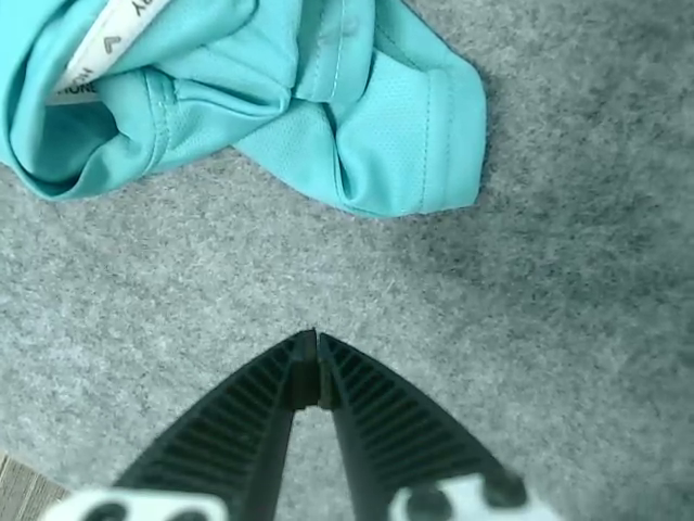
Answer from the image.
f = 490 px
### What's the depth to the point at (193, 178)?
0.182 m

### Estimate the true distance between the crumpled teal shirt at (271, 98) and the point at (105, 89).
0.052 m

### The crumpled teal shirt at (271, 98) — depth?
0.145 m

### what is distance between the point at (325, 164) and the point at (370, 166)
0.014 m

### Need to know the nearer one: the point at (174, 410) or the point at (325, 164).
the point at (325, 164)

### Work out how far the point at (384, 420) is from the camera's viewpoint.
0.098 m

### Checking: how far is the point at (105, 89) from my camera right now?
0.150 m

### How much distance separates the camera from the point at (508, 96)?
0.163 m

